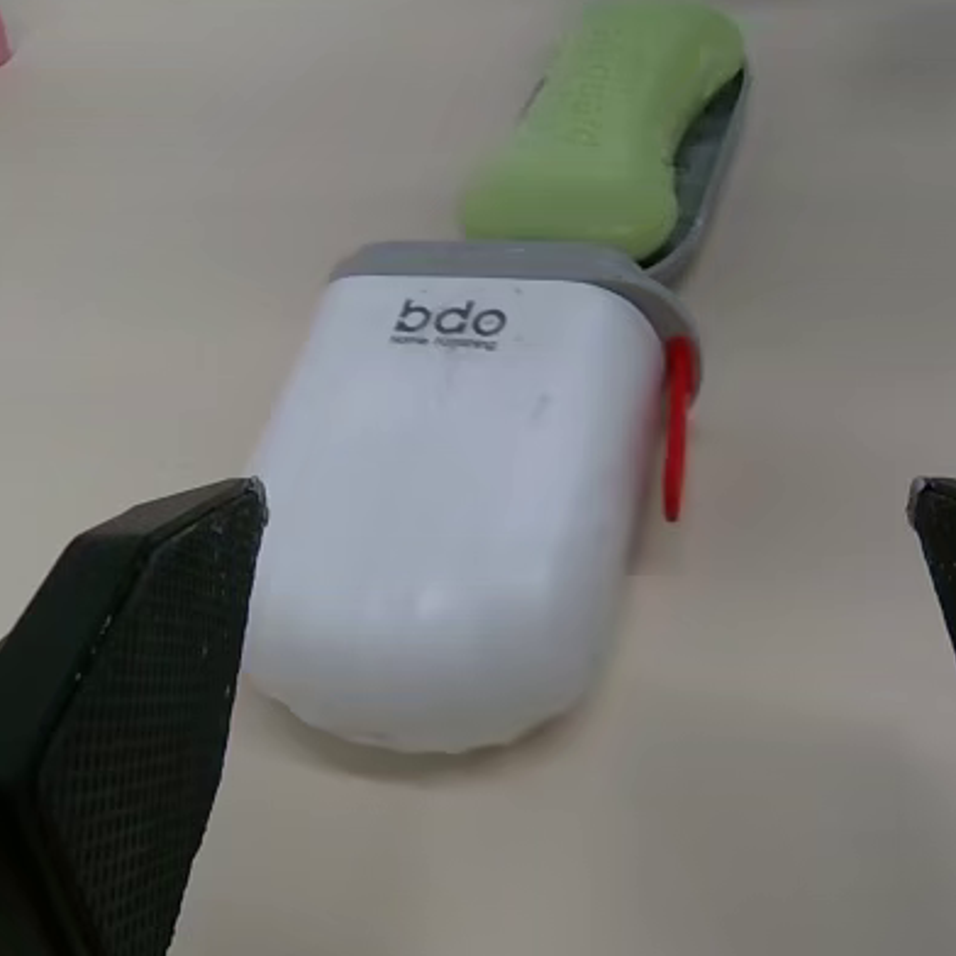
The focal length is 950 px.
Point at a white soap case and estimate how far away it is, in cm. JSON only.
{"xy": [452, 459], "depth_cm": 15.3}
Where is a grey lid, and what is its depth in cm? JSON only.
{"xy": [593, 264], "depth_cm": 17.3}
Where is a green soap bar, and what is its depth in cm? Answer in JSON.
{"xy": [584, 171], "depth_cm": 20.4}
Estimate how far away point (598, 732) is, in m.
0.151
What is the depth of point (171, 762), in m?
0.076
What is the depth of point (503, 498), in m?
0.147
